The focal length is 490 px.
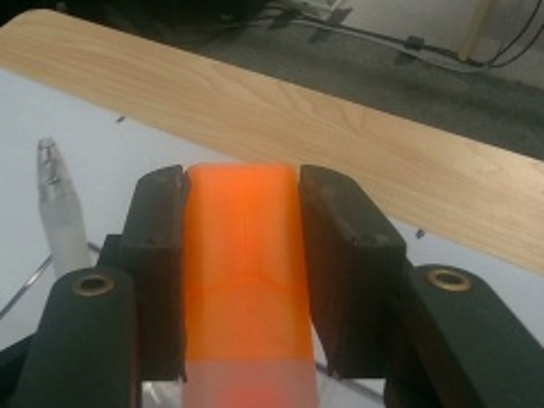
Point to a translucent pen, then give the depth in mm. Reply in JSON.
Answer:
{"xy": [62, 213], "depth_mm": 128}

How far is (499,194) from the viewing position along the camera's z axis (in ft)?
1.03

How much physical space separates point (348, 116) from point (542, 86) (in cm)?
125.4

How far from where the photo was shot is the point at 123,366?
0.181 ft

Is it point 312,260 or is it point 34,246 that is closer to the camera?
point 312,260

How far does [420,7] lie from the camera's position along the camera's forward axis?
5.346 ft

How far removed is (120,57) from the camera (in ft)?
1.30

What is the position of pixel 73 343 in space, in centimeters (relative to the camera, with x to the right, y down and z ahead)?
(-2.4, 1.7, 5.8)

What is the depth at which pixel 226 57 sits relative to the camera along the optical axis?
1.44 metres

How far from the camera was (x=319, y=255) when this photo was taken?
88 millimetres

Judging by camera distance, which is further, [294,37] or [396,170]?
[294,37]

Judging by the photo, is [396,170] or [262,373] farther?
[396,170]

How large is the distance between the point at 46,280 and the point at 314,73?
125.6 cm

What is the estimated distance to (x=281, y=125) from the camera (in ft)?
1.15

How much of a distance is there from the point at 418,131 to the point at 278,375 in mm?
290

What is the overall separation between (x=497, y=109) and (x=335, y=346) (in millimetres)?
1397

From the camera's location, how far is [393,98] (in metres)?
1.36

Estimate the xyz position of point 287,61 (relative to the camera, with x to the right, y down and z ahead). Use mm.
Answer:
(42, -410, 1440)
